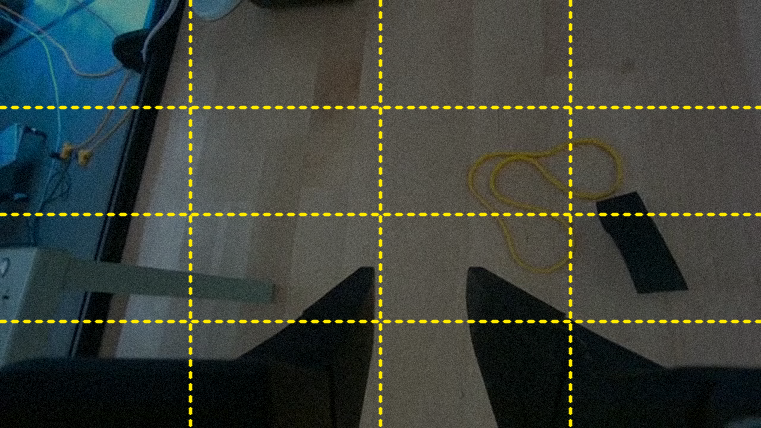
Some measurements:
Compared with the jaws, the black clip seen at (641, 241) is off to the right.
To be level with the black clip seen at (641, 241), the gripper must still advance 7 centimeters.
